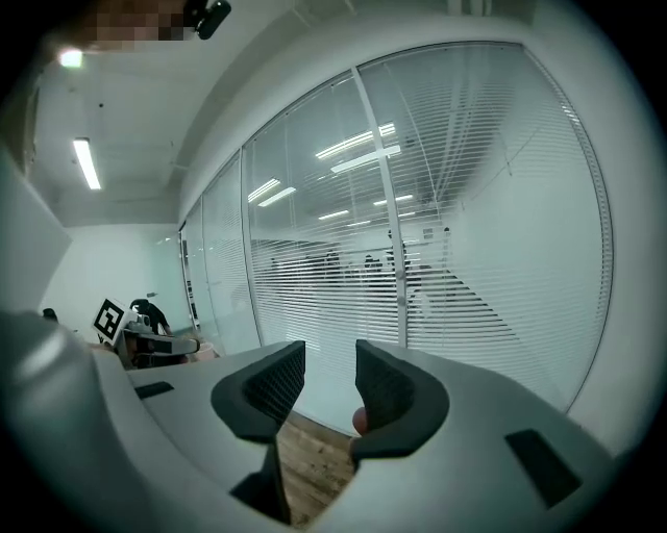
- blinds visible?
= yes
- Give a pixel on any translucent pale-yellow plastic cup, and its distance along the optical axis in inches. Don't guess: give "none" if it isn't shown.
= none
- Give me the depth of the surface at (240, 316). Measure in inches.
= 52.3
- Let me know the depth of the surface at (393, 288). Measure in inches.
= 25.2
